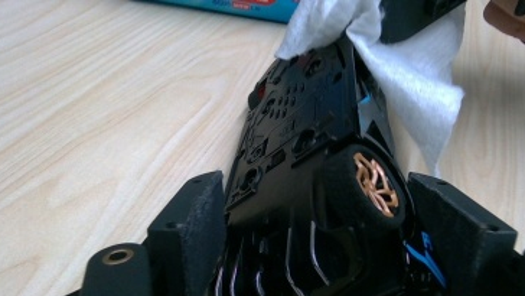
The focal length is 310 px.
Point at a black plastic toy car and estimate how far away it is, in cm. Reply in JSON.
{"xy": [318, 263], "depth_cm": 6.9}
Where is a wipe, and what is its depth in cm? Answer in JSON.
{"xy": [408, 64], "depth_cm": 11.2}
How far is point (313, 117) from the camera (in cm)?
9.1
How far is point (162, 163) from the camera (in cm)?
15.1
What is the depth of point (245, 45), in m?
0.22
